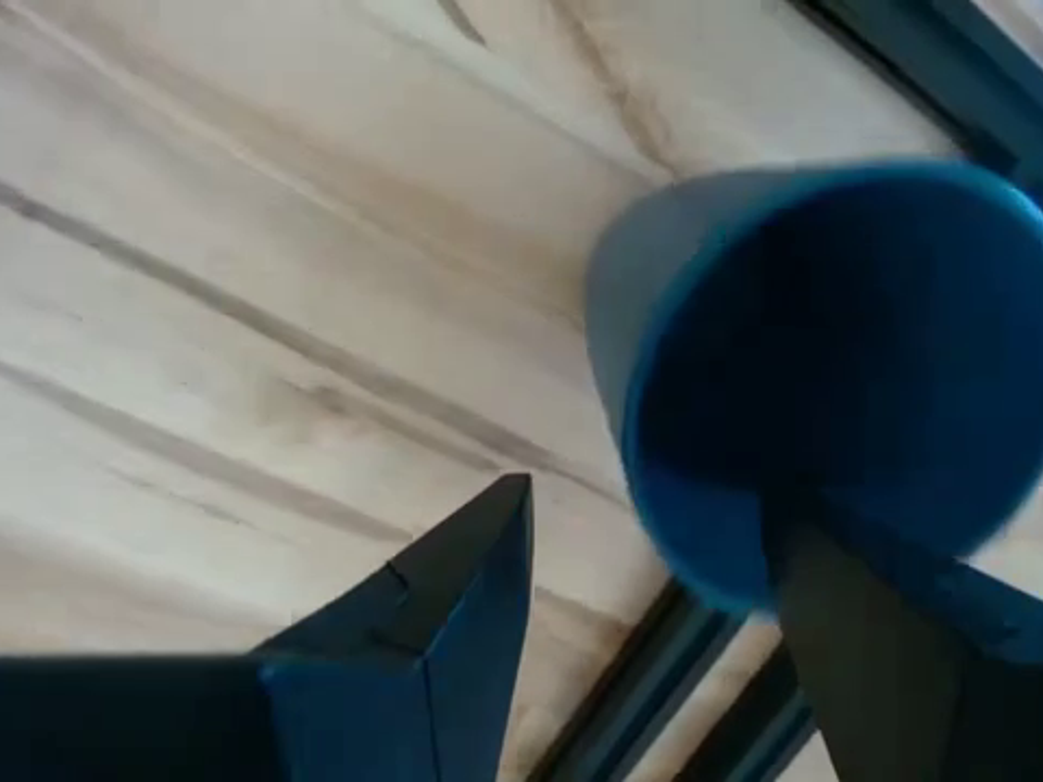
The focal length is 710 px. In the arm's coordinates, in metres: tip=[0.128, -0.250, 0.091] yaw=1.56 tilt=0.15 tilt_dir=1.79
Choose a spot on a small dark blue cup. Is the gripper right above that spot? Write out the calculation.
Small dark blue cup: at (835, 311)
Spot straight below the gripper: (574, 347)
Offset right in the image ≈ 0.060 m
Offset up in the image ≈ 0.016 m
Image right, in the arm's axes = (cos(yaw), sin(yaw)) = (cos(1.56), sin(1.56)) = (0.011, 1.000)
Image up, in the arm's axes = (-sin(yaw), cos(yaw)) = (-1.000, 0.011)
Move = offset right × image right + offset up × image up = 0.060 × (0.011, 1.000) + 0.016 × (-1.000, 0.011) = (-0.015, 0.060) m
New position = tip + move = (0.128, -0.250) + (-0.015, 0.060) = (0.113, -0.190) m
Distance to move = √((-0.015)² + 0.060²) = 0.062 m
Lined up (within 0.02 m)? 0.062 ≥ 0.02, so no
